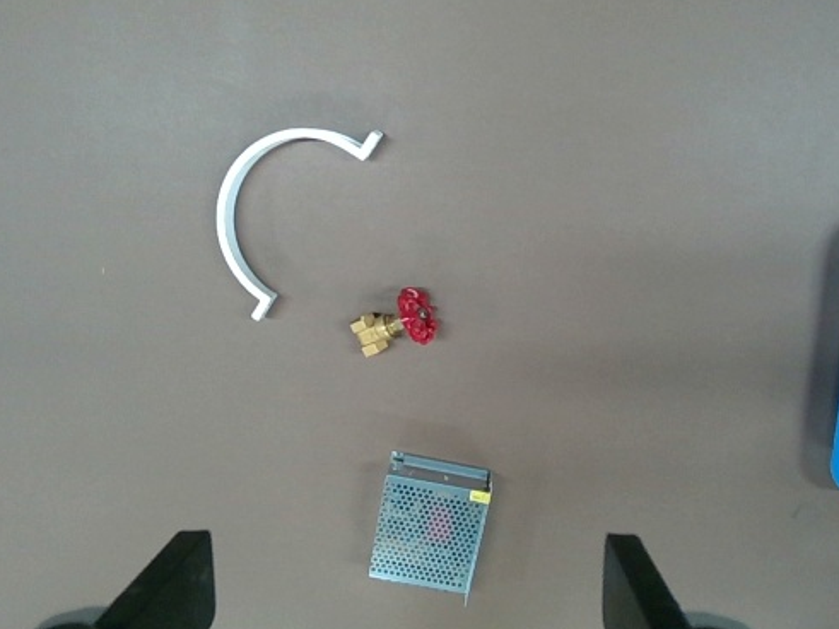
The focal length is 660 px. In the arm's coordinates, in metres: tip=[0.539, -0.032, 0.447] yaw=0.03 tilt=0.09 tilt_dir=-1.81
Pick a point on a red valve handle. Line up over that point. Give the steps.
Red valve handle: pixel (416, 311)
Spot straight below the gripper: (451, 300)
Gap right in the picture ≈ -0.029 m
Gap up in the picture ≈ -0.004 m
Picture right, in the arm's axes = (cos(yaw), sin(yaw)) = (cos(0.03), sin(0.03)) = (1.000, 0.030)
Picture up, in the arm's axes = (-sin(yaw), cos(yaw)) = (-0.030, 1.000)
Move = gap right × picture right + gap up × picture up = -0.029 × (1.000, 0.030) + (-0.004) × (-0.030, 1.000) = (-0.029, -0.005) m
New position = tip + move = (0.539, -0.032) + (-0.029, -0.005) = (0.510, -0.037) m
Length of the move = √((-0.029)² + (-0.005)²) = 0.029 m
Lined up before the move (within 0.02 m)? 0.029 ≥ 0.02, so no
